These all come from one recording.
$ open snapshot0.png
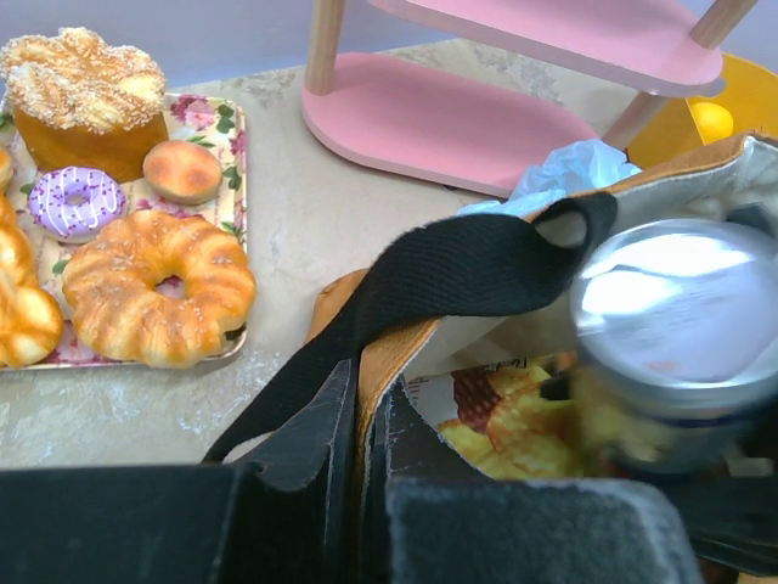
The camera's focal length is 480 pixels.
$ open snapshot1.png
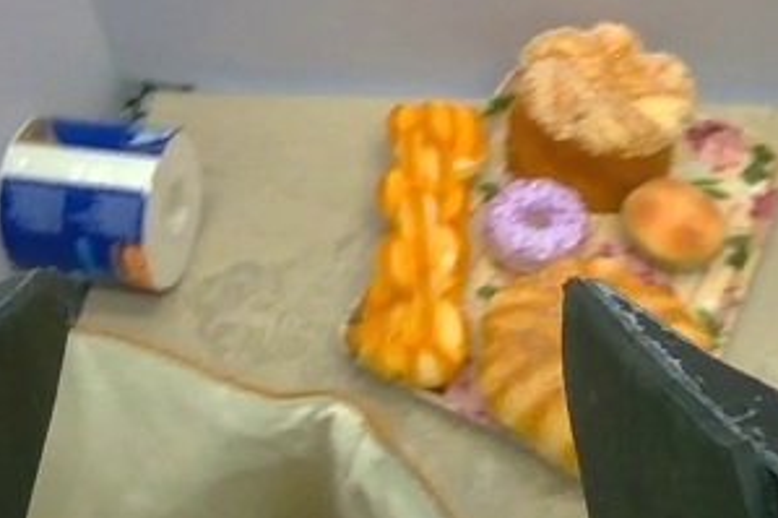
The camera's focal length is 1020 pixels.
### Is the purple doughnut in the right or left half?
Right.

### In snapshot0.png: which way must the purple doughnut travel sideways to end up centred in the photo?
Right.

